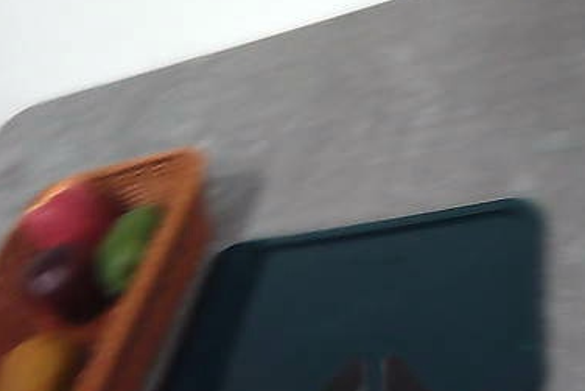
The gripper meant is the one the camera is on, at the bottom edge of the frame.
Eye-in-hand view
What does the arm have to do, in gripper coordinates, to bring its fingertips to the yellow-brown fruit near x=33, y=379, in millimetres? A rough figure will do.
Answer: You'd move 228 millimeters left, 205 millimeters down and 300 millimeters forward.
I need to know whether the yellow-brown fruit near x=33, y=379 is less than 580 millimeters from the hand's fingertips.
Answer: Yes.
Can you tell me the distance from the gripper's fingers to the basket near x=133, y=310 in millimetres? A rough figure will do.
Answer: Something like 386 millimeters.
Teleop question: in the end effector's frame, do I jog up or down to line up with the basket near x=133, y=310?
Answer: For pointing at the basket near x=133, y=310, the required vertical shift in the gripper's frame is down.
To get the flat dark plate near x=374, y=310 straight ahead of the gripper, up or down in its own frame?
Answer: Go down.
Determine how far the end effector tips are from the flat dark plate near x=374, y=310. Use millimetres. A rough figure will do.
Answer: About 344 millimeters.
